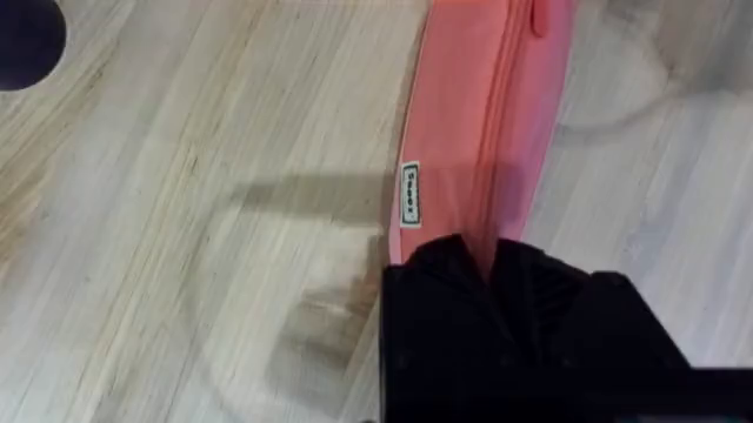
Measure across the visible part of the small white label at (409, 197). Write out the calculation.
Actual span ≈ 3.3 cm
Edge pixels: (409, 162), (410, 228)
Span in the image = √((410 - 409)² + (228 - 162)²) = 66 px
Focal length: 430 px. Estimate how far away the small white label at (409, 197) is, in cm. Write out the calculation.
Depth = focal length · actual span / span in the image = 430 · 3.3 / 66 = 21.5 cm
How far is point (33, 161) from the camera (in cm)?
28.2
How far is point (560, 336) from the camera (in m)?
0.135
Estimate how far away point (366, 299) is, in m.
0.280
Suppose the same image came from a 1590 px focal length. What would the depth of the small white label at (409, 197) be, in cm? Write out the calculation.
Depth = focal length · actual span / span in the image = 1590 · 3.3 / 66 = 79.5 cm
